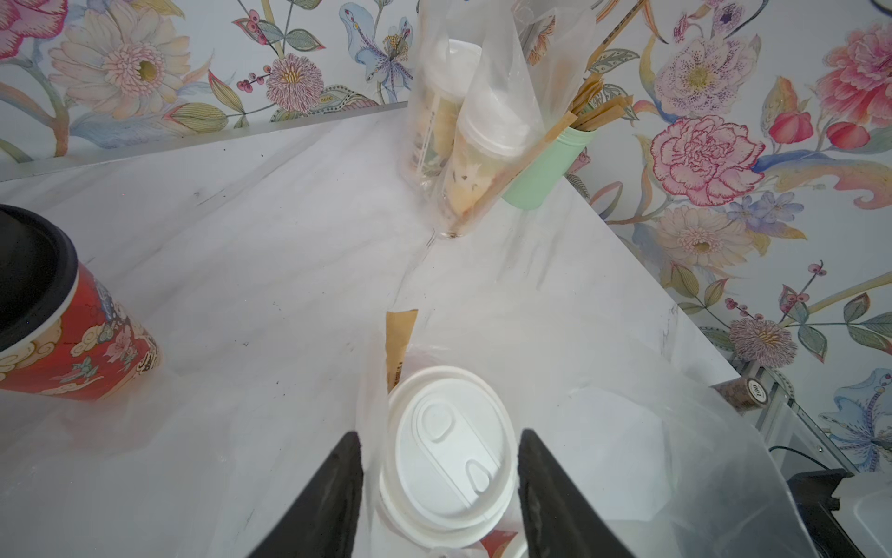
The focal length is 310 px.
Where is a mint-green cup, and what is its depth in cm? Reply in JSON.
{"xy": [531, 187], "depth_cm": 51.0}
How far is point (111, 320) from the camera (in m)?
0.219
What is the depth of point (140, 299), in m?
0.321
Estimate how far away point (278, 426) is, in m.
0.306
